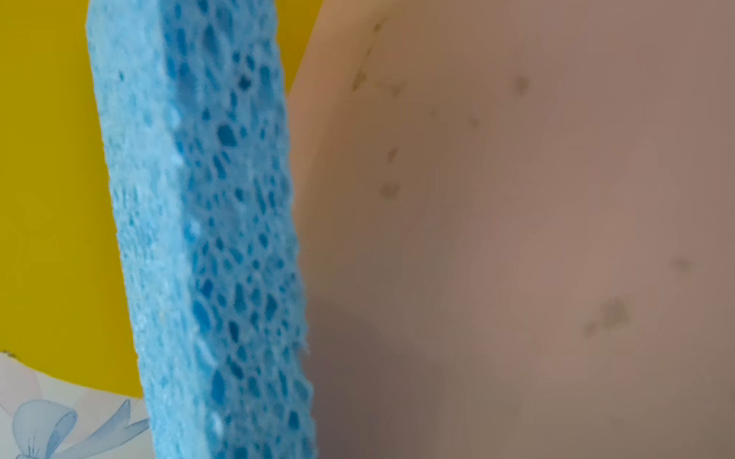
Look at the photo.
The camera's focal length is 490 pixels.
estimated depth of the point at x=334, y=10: 16.6 cm
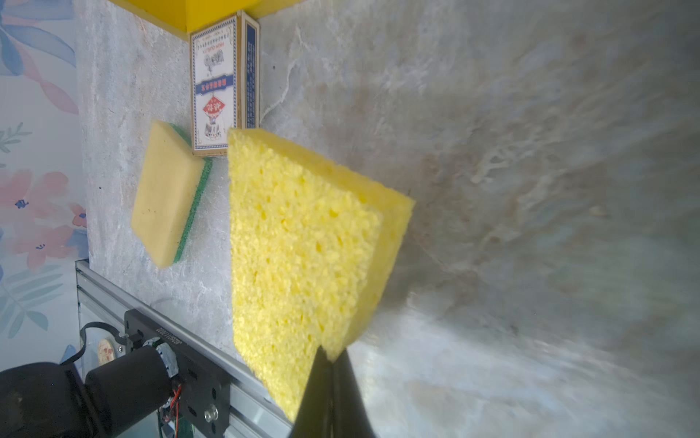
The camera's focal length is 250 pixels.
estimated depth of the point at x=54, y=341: 42.5 cm
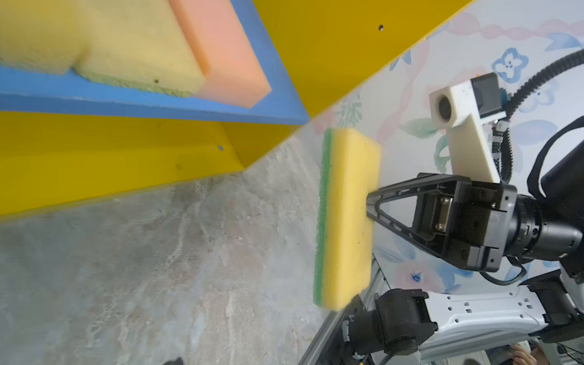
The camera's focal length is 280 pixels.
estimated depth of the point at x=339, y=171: 18.6 cm
